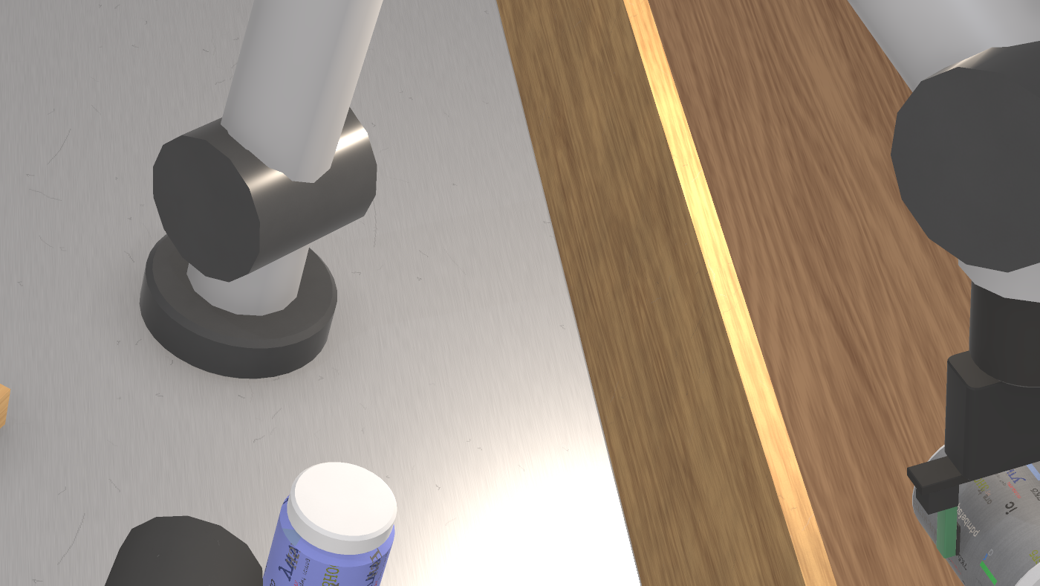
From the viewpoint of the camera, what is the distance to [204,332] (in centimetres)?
163.5

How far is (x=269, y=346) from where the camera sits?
5.386 ft

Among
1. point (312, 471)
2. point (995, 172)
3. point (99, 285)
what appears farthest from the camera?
point (99, 285)

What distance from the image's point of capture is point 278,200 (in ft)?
5.17

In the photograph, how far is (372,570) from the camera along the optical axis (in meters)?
1.40

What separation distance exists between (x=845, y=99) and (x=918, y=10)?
2.08 m

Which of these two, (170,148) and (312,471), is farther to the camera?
(170,148)

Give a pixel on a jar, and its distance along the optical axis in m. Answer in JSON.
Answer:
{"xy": [333, 529], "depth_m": 1.380}

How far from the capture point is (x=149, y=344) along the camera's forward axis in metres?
1.66

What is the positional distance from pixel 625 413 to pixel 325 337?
9.76 inches

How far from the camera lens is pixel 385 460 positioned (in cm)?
163.5

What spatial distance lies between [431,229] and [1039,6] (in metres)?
0.73

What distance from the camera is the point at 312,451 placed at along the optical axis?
5.330 feet

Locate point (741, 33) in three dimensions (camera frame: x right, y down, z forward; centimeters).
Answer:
(28.5, -33.5, 328.5)

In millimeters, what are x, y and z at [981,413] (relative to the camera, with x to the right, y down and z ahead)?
(227, 59, 1250)

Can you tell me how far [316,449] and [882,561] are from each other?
43.55 inches

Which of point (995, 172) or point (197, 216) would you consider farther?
point (197, 216)

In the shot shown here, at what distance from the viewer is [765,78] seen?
3219 millimetres
